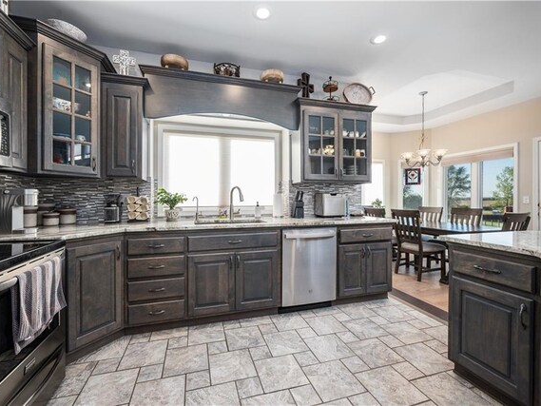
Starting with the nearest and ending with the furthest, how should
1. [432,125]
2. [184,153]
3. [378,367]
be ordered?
1. [378,367]
2. [184,153]
3. [432,125]

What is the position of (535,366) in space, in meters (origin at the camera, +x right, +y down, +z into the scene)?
(1.29, 0.80, 1.31)

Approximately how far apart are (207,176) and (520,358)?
9.90ft

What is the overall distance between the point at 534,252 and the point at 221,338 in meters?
2.10

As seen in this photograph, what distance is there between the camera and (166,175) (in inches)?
120

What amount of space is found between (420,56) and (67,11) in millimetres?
3581

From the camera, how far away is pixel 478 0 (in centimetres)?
216

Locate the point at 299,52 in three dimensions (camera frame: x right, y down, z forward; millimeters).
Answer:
(322, -1667, 2875)

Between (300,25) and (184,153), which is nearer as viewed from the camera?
(300,25)

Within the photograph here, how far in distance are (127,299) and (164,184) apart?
137cm

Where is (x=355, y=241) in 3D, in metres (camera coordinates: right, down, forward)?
(0.92, 0.42, 2.86)

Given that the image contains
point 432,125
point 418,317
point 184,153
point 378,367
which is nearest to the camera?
point 378,367

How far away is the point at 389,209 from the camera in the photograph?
619 cm

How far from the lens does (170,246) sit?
2.23 metres

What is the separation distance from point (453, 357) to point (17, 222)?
3.18 m

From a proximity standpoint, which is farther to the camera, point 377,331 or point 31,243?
point 377,331

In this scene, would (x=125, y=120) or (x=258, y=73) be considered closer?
(x=125, y=120)

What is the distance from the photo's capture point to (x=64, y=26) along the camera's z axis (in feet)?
6.68

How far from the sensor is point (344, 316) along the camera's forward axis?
262cm

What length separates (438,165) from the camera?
5714 millimetres

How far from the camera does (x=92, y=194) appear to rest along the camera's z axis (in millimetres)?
2536

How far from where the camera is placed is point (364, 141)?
11.2ft

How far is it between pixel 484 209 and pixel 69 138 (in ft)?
20.9
